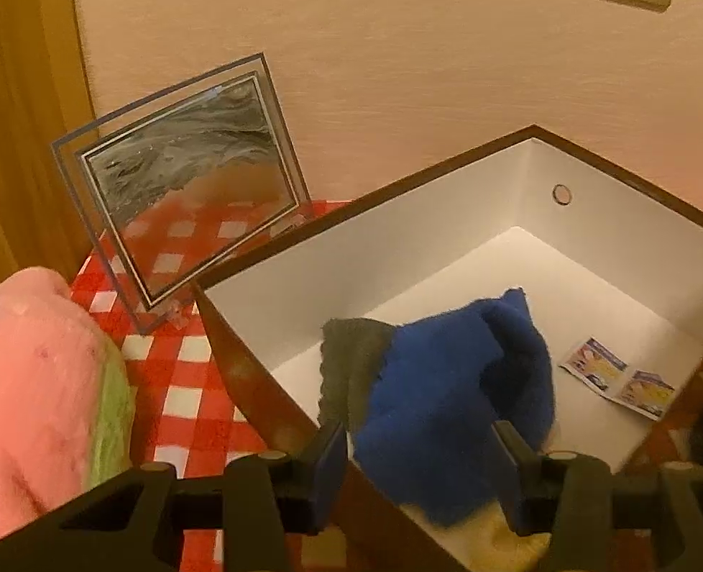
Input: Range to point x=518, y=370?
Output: approximately 33.6 centimetres
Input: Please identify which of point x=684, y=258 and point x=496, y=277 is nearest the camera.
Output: point x=684, y=258
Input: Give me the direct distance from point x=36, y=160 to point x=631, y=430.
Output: approximately 56.1 centimetres
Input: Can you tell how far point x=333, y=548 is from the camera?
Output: approximately 30.2 centimetres
